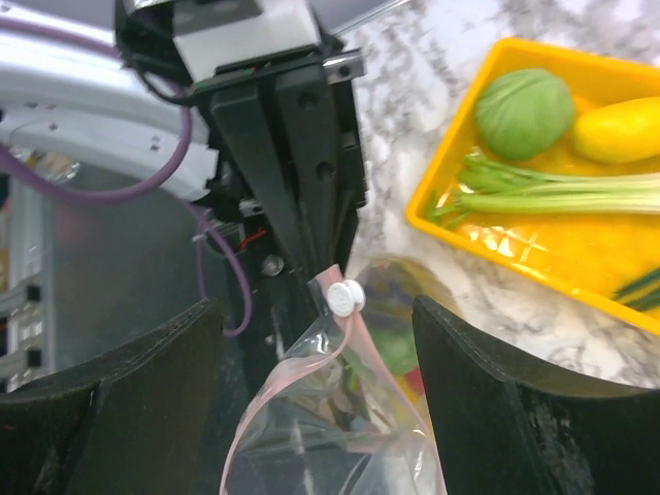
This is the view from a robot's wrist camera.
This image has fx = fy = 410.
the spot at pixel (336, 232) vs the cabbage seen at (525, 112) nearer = spot at pixel (336, 232)
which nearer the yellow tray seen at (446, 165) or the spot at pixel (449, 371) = spot at pixel (449, 371)
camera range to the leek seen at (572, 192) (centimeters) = 42.9
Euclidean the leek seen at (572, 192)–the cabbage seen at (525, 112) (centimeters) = 10.0
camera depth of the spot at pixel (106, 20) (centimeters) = 57.0
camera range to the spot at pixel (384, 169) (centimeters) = 54.6
